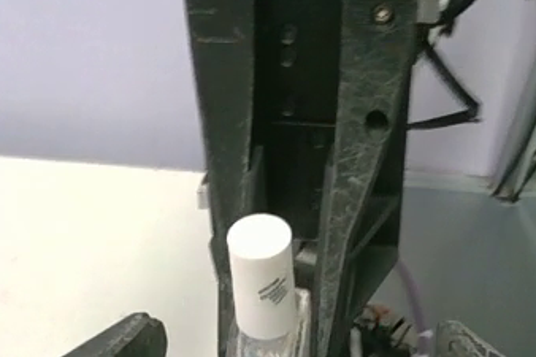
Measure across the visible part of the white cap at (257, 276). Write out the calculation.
Physical size: about 1.5 cm
Edge pixels: (231, 279), (293, 274)
Size in the image = sqrt((293 - 231)^2 + (279 - 274)^2) = 62 px
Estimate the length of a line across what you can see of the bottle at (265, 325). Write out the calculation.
Physical size: about 2.1 cm
Edge pixels: (235, 325), (310, 325)
Size in the image = 310 - 235 = 75 px
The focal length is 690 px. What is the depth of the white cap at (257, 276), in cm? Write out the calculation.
Depth = focal length * physical size / size in the image = 690 * 1.5 / 62 = 16.7 cm
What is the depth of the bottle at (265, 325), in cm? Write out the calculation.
Depth = focal length * physical size / size in the image = 690 * 2.1 / 75 = 19.3 cm
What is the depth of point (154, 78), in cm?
81.4
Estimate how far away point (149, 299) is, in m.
0.686
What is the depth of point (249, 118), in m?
0.214
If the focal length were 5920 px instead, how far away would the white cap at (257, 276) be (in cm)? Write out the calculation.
Depth = focal length * physical size / size in the image = 5920 * 1.5 / 62 = 143.2 cm
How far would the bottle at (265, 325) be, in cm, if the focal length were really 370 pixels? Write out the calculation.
Depth = focal length * physical size / size in the image = 370 * 2.1 / 75 = 10.4 cm
